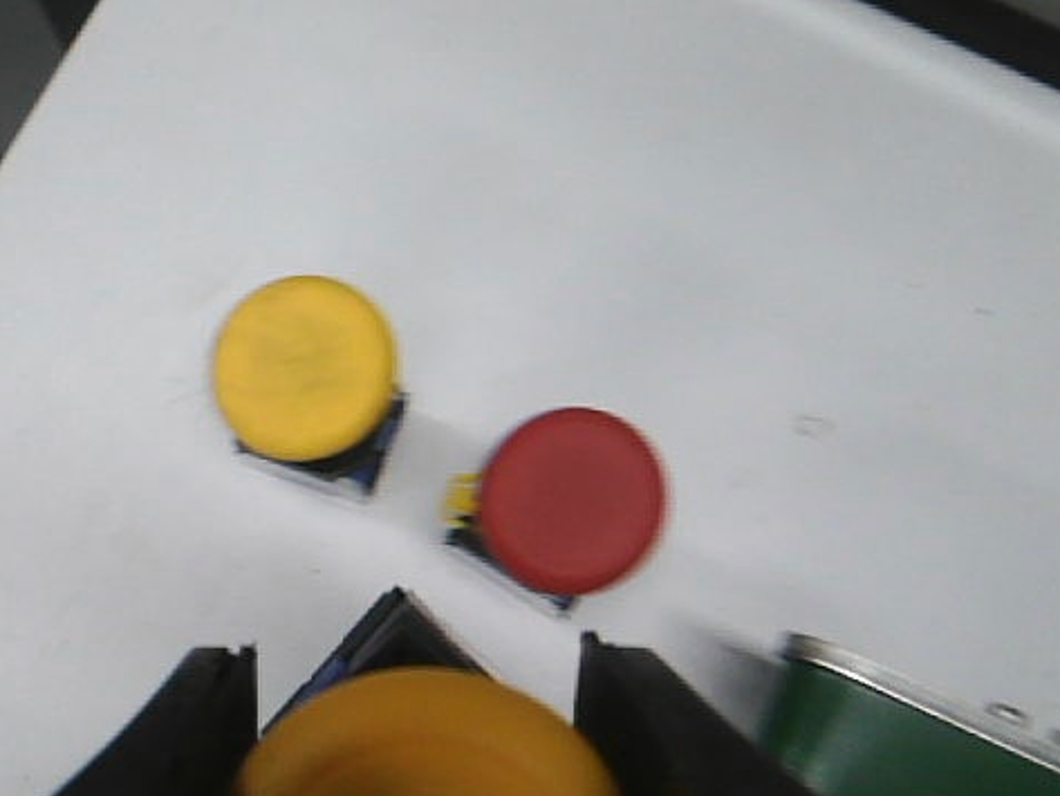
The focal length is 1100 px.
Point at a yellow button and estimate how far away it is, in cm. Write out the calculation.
Position in the image: (303, 348)
Opposite edges: (304, 276), (304, 460)
Apparent span = 460 - 276 = 184 px
Actual span ≈ 3.7 cm
Depth = focal length * actual span / apparent span = 1100 * 3.7 / 184 = 22.1 cm
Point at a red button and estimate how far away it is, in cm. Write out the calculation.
Position in the image: (572, 485)
Opposite edges: (504, 567), (637, 434)
Apparent span = sqrt((637 - 504)^2 + (567 - 434)^2) = 188 px
Actual span ≈ 3.7 cm
Depth = focal length * actual span / apparent span = 1100 * 3.7 / 188 = 21.6 cm
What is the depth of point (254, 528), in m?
0.288
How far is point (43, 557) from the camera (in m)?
0.285
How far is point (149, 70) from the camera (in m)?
0.308
